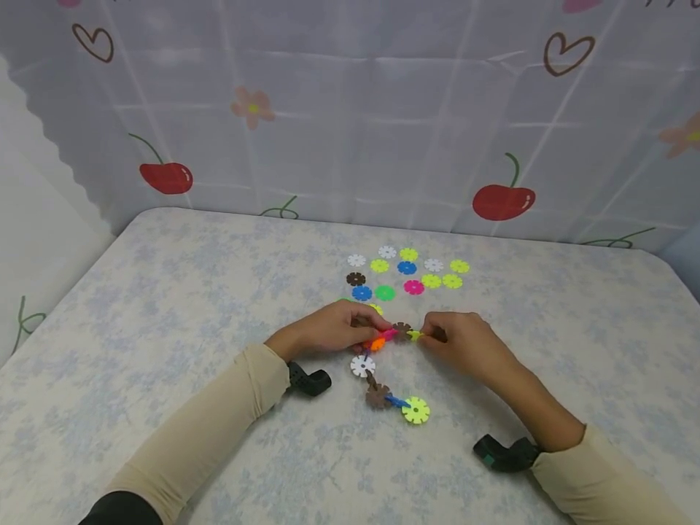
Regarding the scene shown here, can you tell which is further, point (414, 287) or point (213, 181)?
point (213, 181)

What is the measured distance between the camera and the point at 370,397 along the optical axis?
1.435ft

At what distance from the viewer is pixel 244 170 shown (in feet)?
2.034

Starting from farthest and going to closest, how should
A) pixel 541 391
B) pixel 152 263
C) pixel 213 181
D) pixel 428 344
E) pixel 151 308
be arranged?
pixel 213 181, pixel 152 263, pixel 151 308, pixel 428 344, pixel 541 391

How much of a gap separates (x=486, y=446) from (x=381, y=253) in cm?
35.5

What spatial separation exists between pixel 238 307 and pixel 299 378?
0.183 metres

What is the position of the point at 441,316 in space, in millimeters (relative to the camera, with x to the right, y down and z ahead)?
(116, 76, 456)

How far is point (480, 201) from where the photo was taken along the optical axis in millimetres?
628

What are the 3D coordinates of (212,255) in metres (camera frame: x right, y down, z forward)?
(-0.252, -0.013, 0.615)

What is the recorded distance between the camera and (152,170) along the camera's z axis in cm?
63.0

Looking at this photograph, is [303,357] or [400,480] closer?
[400,480]

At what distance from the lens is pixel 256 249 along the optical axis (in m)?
0.631

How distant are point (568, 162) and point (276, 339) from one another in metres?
0.519

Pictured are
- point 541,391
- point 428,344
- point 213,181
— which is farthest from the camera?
point 213,181

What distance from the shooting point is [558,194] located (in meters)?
0.602

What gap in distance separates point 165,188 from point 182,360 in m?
0.396

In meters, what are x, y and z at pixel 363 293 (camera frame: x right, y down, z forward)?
(0.022, 0.057, 0.573)

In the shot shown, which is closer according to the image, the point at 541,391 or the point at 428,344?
the point at 541,391

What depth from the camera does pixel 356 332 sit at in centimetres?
45.6

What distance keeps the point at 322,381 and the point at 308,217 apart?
0.373 m

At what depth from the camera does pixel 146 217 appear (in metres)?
0.683

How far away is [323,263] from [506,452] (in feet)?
1.259

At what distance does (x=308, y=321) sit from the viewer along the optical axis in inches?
17.85
